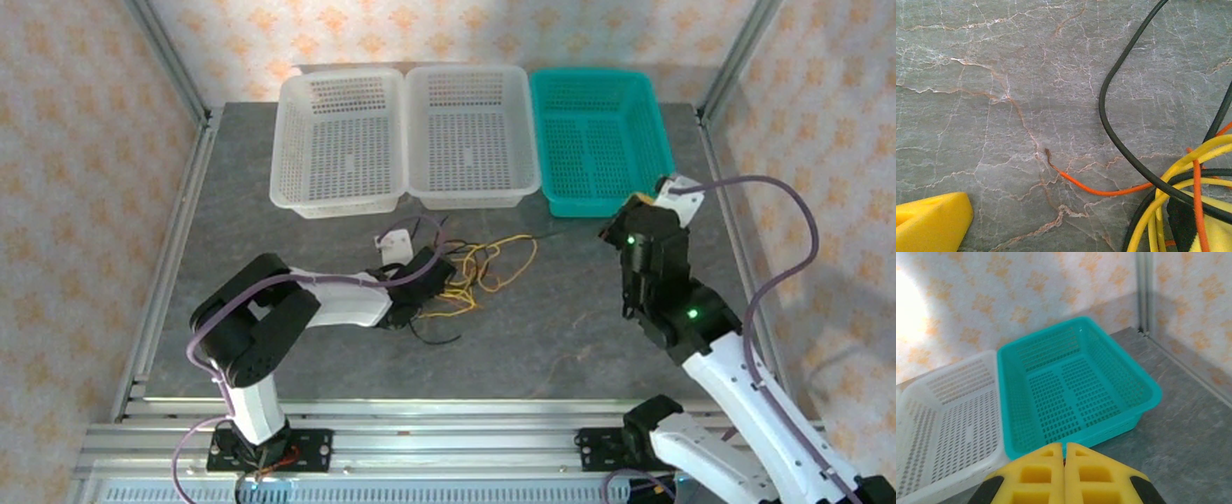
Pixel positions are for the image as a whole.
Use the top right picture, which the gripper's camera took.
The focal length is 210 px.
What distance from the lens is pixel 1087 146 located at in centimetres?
10.7

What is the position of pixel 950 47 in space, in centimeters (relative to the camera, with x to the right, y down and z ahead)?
(-6.5, -4.6, 12.0)

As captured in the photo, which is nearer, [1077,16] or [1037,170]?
[1037,170]

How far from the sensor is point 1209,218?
6.9 centimetres

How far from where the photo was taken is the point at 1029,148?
105mm

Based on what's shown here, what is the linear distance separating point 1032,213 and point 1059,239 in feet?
0.055

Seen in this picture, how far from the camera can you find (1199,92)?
0.394 feet

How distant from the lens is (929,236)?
7.3 cm

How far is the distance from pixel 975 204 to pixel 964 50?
0.284 feet

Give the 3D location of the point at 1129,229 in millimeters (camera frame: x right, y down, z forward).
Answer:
(31, 48, 95)

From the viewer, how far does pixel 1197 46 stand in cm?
13.0

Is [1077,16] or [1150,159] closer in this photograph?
[1150,159]

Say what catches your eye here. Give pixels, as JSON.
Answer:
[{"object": "orange wire", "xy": [1097, 192]}]

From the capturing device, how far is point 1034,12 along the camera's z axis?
132 mm

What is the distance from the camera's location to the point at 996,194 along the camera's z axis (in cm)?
9.7

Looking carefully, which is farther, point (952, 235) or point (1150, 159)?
point (1150, 159)

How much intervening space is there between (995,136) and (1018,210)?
3.8 centimetres
